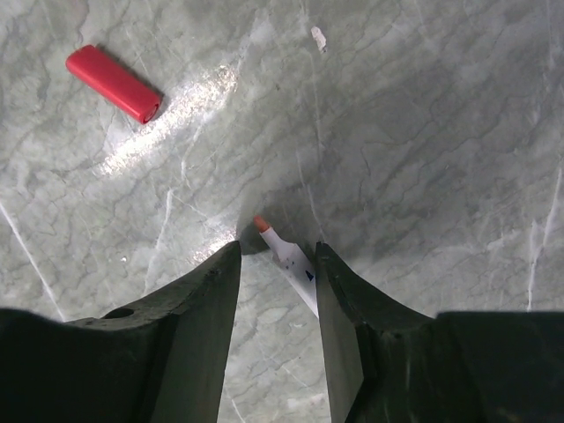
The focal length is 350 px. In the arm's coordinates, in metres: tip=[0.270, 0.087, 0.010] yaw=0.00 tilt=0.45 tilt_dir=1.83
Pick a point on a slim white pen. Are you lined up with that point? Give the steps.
Slim white pen: pixel (291, 259)
Where the gripper would land: (277, 250)
Gap right in the picture: about 0.006 m
Gap up in the picture: about -0.005 m
Picture right, in the arm's axes = (cos(yaw), sin(yaw)) = (cos(0.00), sin(0.00)) = (1.000, 0.000)
Picture up, in the arm's axes = (-sin(yaw), cos(yaw)) = (0.000, 1.000)
Move = gap right * picture right + gap up * picture up = 0.006 * (1.000, 0.000) + (-0.005) * (0.000, 1.000) = (0.006, -0.005) m
New position = tip + move = (0.270, 0.087) + (0.006, -0.005) = (0.276, 0.082) m
Length of the move = sqrt(0.006^2 + (-0.005)^2) = 0.008 m
Lined up (within 0.02 m)? 0.008 < 0.02, so yes
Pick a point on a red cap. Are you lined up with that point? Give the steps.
Red cap: pixel (89, 63)
Where the gripper would land: (277, 250)
Gap right in the picture: about -0.063 m
Gap up in the picture: about 0.076 m
Picture right, in the arm's axes = (cos(yaw), sin(yaw)) = (cos(0.00), sin(0.00)) = (1.000, 0.000)
Picture up, in the arm's axes = (-sin(yaw), cos(yaw)) = (0.000, 1.000)
Move = gap right * picture right + gap up * picture up = -0.063 * (1.000, 0.000) + 0.076 * (0.000, 1.000) = (-0.063, 0.076) m
New position = tip + move = (0.270, 0.087) + (-0.063, 0.076) = (0.207, 0.163) m
Length of the move = sqrt((-0.063)^2 + 0.076^2) = 0.099 m
Lined up (within 0.02 m)? 0.099 >= 0.02, so no
